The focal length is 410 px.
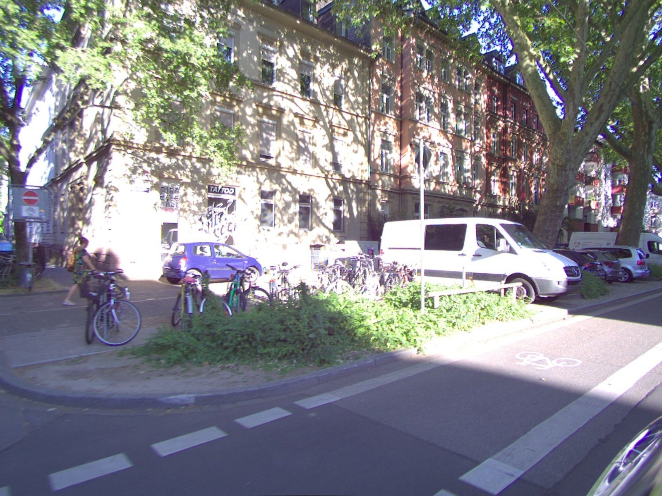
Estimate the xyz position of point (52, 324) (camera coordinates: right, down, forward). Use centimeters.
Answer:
(-516, 136, 735)

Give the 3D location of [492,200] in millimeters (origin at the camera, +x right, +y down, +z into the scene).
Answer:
(13517, -3874, 35216)

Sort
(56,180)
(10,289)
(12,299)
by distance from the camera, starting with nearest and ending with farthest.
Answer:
1. (12,299)
2. (10,289)
3. (56,180)

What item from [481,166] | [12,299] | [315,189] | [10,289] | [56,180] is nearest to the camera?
[12,299]

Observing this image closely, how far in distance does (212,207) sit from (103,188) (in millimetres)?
4446

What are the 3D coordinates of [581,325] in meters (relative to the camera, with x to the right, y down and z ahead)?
(4.92, 1.47, 8.38)

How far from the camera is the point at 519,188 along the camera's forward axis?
3819cm

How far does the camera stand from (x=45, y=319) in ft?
25.2

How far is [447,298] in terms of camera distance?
26.3 feet

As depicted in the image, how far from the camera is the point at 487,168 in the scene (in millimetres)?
34736

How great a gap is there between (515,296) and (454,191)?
21.9m

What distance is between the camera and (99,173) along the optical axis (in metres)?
16.7

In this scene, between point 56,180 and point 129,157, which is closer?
point 129,157

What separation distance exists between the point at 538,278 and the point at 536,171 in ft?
91.6

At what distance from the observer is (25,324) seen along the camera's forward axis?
728 cm

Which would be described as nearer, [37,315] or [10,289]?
[37,315]

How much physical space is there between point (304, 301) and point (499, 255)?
695cm

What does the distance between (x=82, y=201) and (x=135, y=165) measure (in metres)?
5.07

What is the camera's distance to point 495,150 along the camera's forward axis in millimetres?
35284

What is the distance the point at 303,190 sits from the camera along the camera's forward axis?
2132cm

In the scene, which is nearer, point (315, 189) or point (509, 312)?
point (509, 312)

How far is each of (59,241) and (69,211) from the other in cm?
369

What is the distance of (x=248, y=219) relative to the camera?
1911cm
